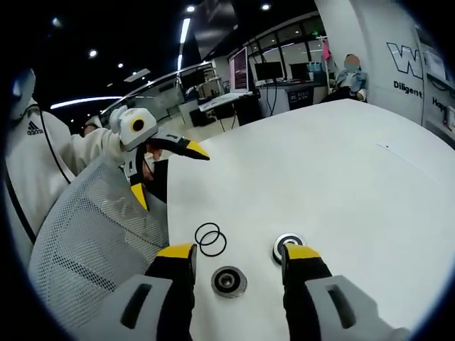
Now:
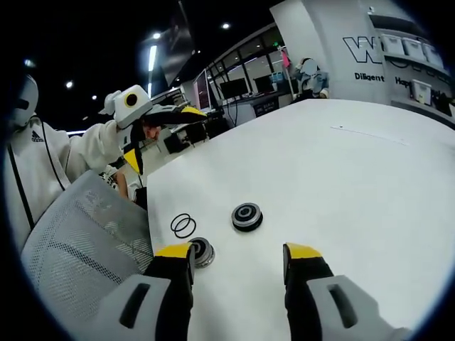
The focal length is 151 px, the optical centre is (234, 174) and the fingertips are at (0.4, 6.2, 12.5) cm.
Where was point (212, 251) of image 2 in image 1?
[246, 284]
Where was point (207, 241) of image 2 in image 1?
[241, 274]
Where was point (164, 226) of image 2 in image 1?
[184, 229]
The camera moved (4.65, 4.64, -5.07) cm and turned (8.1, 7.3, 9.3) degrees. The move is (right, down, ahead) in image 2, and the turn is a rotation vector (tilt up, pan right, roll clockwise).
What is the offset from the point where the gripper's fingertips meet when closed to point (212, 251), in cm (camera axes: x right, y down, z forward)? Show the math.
Match in image 1: (246, 284)
Lens distortion: too large to triangulate
Estimated depth ≈ 17.7 cm
Right of the camera ≈ -2.8 cm
Down from the camera ≈ 10.1 cm
From the fingertips = (right, down, depth) - fingertips = (-2.8, 10.1, 17.7) - (0.4, 6.2, 12.5) = (-3.2, 3.9, 5.2) cm
Between the fingers? no
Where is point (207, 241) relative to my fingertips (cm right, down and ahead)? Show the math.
Match in image 1: (241, 274)
Lens distortion: too large to triangulate
Estimated depth ≈ 18.1 cm
Right of the camera ≈ -3.5 cm
Down from the camera ≈ 8.8 cm
From the fingertips = (right, down, depth) - fingertips = (-3.5, 8.8, 18.1) - (0.4, 6.2, 12.5) = (-3.9, 2.6, 5.6) cm
Between the fingers? no
